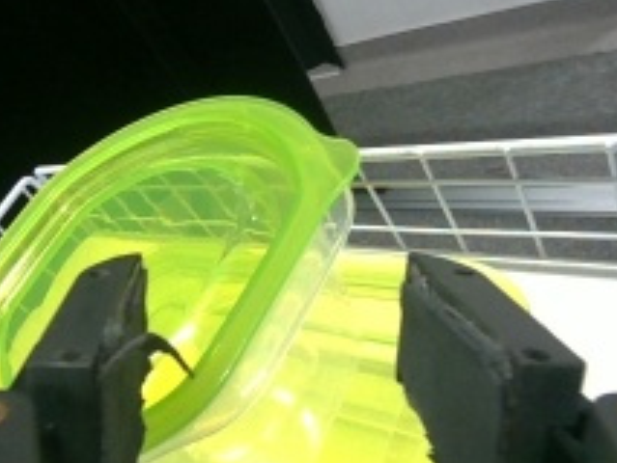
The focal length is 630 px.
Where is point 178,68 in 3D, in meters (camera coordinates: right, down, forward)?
(-0.320, -0.397, 1.526)

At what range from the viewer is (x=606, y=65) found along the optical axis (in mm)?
1499

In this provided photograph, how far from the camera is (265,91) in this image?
159.8cm

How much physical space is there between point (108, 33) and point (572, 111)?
3.324 feet

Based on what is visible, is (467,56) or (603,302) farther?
(467,56)

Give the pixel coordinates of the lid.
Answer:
[189,227]

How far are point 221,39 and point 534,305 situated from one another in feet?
4.65

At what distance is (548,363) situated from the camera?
0.07 metres

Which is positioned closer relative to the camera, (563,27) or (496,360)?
(496,360)

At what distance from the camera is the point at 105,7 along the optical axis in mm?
1340

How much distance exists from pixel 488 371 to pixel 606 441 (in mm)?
14

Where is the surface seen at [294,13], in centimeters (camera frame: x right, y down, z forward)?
(-4.9, -62.1, 184.0)

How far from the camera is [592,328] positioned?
7.76 inches

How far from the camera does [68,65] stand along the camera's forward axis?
1.28 meters

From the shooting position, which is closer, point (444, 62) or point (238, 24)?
point (238, 24)

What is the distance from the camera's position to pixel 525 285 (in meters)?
0.22

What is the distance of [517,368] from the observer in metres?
0.07

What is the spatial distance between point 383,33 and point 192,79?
631 millimetres
